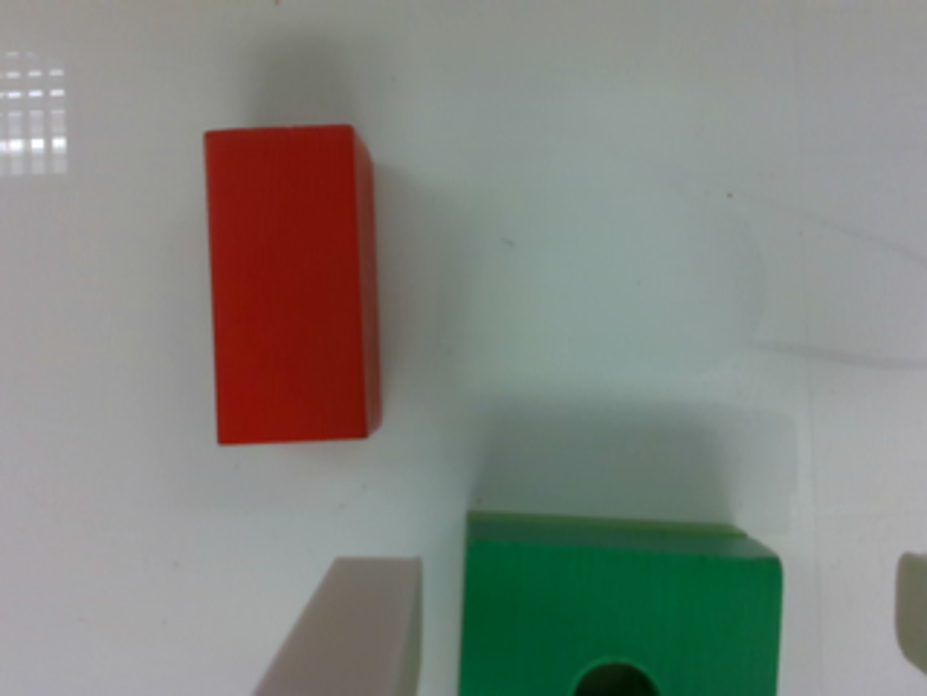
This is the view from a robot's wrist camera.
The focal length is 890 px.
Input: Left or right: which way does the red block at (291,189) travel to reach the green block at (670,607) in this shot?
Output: Right
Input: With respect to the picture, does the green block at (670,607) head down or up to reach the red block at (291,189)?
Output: Up
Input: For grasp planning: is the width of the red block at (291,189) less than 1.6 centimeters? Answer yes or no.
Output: No
